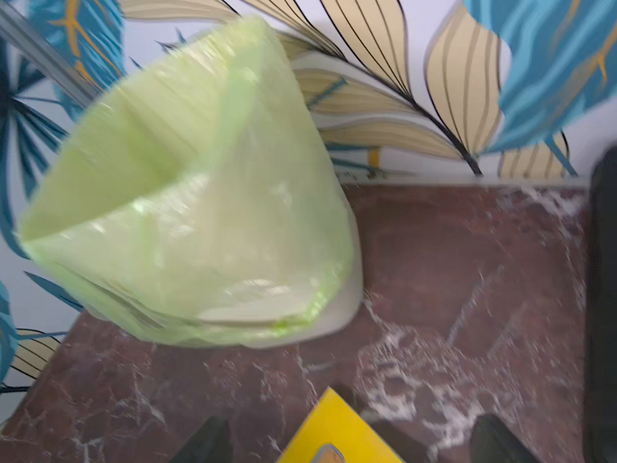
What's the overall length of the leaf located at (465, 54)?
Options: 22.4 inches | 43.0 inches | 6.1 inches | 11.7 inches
6.1 inches
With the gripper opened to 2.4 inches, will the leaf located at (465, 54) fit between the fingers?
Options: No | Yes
No
